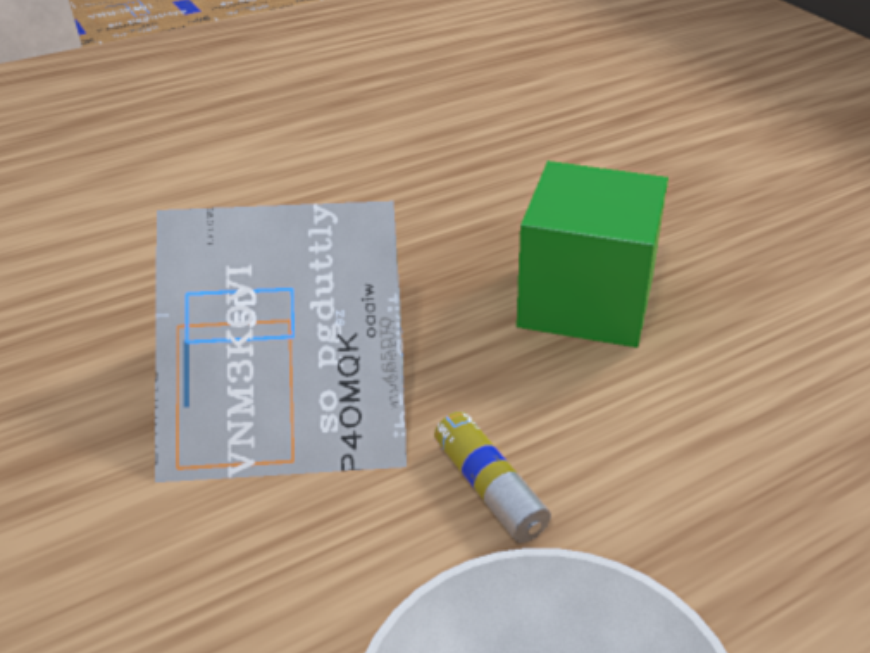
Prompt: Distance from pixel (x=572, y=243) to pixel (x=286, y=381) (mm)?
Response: 147

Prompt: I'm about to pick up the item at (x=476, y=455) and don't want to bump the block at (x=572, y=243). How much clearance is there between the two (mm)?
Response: 80

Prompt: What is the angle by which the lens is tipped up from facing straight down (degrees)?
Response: 51

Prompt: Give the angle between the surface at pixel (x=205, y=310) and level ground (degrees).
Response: 37

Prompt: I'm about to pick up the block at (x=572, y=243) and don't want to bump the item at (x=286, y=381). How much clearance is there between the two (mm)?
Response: 59

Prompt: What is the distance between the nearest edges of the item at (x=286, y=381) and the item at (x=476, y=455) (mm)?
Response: 13

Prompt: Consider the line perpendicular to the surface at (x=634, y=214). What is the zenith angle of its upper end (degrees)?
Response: 0

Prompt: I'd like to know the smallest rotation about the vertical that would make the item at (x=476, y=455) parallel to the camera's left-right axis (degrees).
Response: 61

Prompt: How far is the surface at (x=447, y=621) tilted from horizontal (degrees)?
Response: 61

